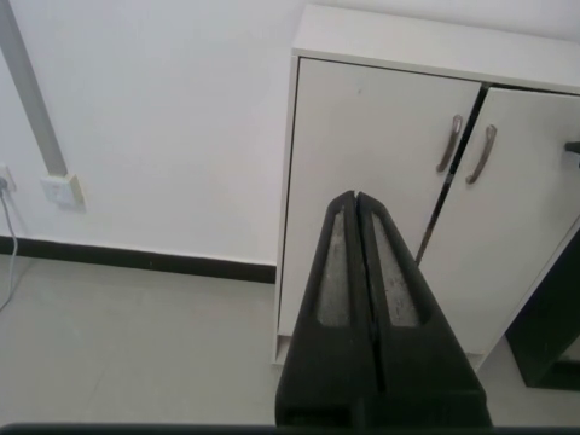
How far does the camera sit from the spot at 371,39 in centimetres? 50.8cm
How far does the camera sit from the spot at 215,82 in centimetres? 75.7cm
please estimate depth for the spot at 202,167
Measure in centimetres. 87.9cm
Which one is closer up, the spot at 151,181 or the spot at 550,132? The spot at 550,132
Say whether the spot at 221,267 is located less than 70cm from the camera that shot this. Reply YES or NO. NO
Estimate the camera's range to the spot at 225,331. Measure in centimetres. 97.4cm
